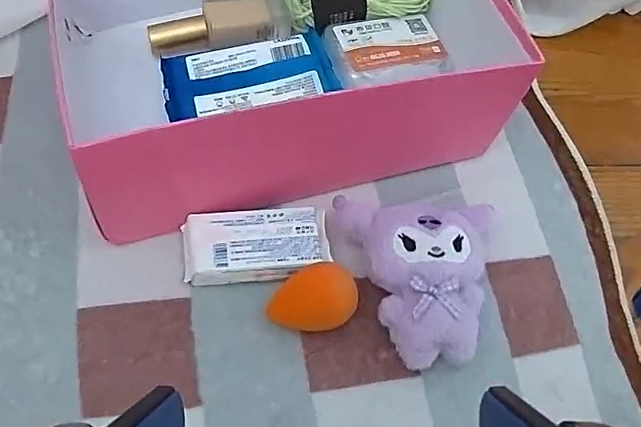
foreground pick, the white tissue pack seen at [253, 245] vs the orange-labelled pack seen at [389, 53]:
The white tissue pack.
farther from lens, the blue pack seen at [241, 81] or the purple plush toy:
The blue pack.
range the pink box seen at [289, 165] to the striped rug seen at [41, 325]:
18.5 cm.
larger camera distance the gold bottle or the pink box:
The gold bottle.
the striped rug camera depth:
34.1 cm.
